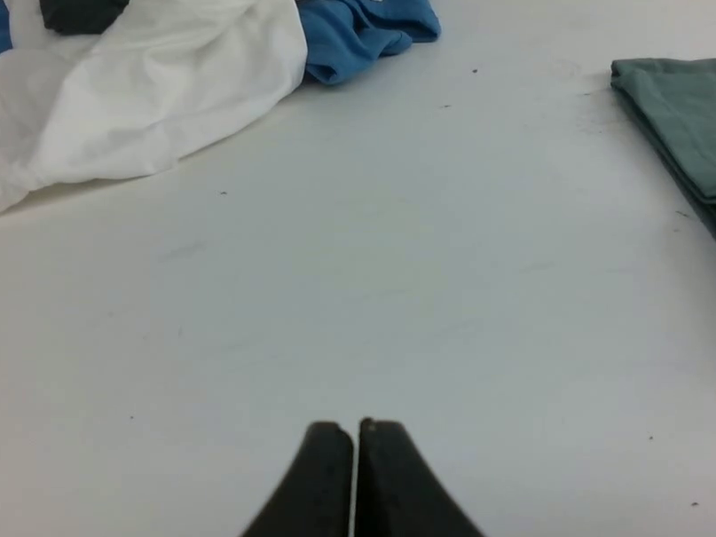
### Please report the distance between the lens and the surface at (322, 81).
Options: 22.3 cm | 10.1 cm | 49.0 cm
49.0 cm

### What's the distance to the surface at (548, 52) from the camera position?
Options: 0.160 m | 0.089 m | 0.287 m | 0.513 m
0.513 m

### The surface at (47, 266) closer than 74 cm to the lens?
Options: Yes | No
Yes

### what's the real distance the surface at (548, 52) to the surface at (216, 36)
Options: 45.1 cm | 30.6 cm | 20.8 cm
20.8 cm

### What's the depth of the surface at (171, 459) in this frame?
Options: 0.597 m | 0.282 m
0.282 m

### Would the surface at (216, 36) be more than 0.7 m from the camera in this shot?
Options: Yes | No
No

